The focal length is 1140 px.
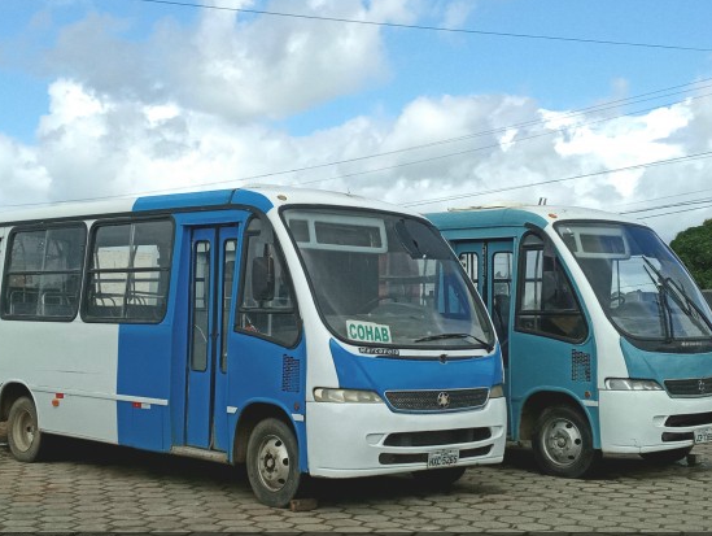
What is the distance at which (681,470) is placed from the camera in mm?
11957

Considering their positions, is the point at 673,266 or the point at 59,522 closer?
the point at 59,522

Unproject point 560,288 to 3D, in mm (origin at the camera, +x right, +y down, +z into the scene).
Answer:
(2008, 203, 11226)

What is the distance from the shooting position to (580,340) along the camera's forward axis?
36.0 feet

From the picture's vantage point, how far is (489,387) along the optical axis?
9.68 meters

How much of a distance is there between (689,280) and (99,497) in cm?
622

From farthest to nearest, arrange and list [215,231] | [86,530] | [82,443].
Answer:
[82,443], [215,231], [86,530]

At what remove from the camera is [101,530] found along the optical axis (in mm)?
8284

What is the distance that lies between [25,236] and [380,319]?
5359 mm

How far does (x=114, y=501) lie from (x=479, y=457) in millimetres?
3107

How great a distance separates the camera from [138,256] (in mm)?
11011

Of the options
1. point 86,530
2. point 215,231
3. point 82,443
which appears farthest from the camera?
point 82,443

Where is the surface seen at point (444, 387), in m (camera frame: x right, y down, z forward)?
(0.71, 0.97, 9.25)

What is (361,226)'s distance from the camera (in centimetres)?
987

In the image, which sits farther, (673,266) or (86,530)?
(673,266)

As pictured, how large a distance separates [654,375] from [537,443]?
1.44m

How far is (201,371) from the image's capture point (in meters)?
10.1

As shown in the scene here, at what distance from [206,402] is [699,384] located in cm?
475

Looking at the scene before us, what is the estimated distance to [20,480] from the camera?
11011mm

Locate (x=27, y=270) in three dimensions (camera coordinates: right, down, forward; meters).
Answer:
(-3.64, 0.03, 12.62)

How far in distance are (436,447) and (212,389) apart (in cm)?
208

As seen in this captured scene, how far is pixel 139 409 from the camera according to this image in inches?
419
